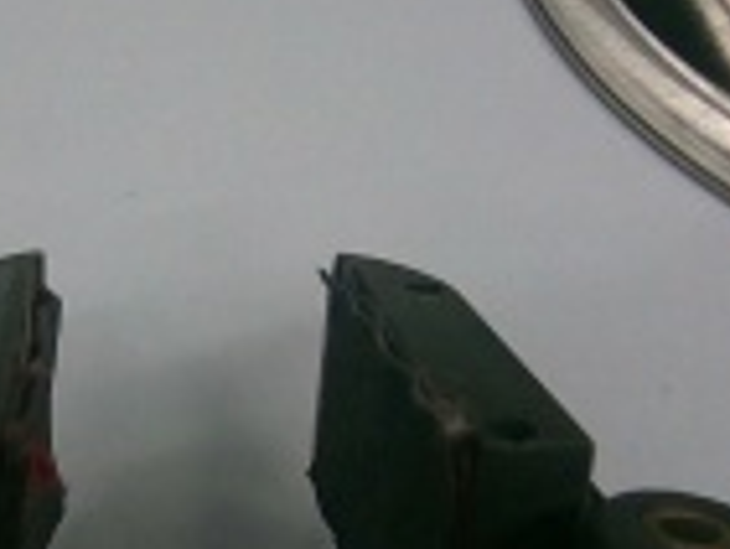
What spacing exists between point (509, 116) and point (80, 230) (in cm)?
5.7

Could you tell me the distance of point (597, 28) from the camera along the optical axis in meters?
0.160

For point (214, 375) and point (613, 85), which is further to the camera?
point (613, 85)

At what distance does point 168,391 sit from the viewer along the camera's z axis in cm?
12.3

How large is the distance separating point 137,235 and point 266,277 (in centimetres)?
1.7

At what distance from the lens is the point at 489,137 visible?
0.151m

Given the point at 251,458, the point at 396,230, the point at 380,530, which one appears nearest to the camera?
the point at 380,530

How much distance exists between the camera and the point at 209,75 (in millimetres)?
152

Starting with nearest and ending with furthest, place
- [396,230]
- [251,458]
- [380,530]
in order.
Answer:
[380,530] < [251,458] < [396,230]

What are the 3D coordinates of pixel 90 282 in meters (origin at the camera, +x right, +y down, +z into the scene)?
(-0.032, 0.001, 0.130)

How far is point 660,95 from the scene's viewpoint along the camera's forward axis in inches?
6.08

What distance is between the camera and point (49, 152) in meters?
0.141

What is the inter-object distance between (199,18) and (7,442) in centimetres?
10.1

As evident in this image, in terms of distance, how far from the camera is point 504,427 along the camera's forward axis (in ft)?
0.236

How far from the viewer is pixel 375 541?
0.268ft

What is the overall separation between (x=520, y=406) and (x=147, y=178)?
3.09 inches

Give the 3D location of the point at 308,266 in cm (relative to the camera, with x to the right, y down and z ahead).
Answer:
(-0.7, -0.1, 13.5)

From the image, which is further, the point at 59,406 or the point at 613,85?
the point at 613,85

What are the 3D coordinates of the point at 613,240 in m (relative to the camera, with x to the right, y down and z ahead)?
(0.028, -0.004, 0.143)

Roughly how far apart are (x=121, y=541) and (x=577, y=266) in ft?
0.204

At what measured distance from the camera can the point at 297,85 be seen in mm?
152

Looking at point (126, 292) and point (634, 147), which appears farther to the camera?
point (634, 147)

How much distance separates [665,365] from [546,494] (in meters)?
0.067
